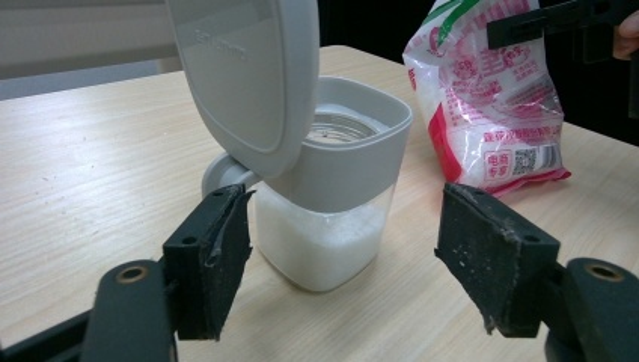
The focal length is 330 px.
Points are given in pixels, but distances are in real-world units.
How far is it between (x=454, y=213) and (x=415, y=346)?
11.4cm

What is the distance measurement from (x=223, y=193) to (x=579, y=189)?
35.1 cm

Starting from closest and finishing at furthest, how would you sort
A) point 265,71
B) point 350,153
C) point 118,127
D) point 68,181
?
point 265,71
point 350,153
point 68,181
point 118,127

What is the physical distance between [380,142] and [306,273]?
3.43 inches

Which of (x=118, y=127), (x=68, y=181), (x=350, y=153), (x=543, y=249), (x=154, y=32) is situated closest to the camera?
(x=543, y=249)

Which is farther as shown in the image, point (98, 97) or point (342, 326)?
point (98, 97)

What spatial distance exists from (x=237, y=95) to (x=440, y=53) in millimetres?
234

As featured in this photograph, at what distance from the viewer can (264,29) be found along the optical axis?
0.294ft

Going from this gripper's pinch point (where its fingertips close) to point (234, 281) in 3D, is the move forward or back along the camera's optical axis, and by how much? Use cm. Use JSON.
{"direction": "back", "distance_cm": 2.6}

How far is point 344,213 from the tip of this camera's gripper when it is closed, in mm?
46

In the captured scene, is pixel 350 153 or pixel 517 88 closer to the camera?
pixel 350 153

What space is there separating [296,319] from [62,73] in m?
1.627

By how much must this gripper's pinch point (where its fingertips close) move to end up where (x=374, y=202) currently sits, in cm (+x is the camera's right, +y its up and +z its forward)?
(1.9, -0.5, 5.7)

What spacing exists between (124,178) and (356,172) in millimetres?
221

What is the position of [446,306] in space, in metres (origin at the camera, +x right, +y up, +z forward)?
(0.077, -0.076, 0.195)

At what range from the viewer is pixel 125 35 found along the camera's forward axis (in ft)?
4.364

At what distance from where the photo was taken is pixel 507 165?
0.264 meters

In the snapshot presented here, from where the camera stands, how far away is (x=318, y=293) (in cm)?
19.6

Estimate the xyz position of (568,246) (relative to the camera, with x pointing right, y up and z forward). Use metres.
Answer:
(0.189, -0.050, 0.244)

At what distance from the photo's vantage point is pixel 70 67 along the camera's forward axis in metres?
1.289

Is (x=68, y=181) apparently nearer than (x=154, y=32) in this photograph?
Yes

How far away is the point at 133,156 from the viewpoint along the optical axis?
30.1 centimetres

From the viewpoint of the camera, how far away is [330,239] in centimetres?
16.8

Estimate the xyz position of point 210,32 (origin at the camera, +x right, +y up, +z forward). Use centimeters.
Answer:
(-3.7, 5.1, 11.3)

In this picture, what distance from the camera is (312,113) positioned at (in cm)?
10.7

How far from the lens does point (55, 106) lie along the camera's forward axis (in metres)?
0.372

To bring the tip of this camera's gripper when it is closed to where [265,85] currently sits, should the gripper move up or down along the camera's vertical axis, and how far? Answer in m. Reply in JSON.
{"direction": "up", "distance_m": 0.036}
